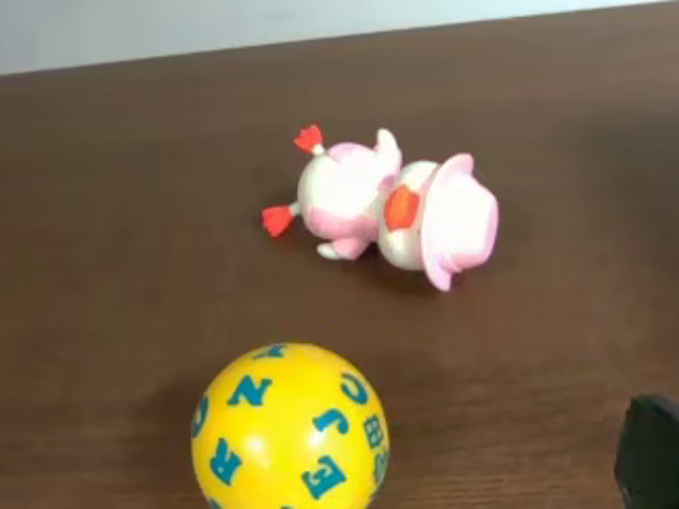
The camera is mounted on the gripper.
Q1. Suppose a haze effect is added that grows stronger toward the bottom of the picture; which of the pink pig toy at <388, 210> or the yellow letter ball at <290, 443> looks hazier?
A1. the yellow letter ball

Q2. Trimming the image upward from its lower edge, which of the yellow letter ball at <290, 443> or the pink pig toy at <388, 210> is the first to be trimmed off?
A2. the yellow letter ball

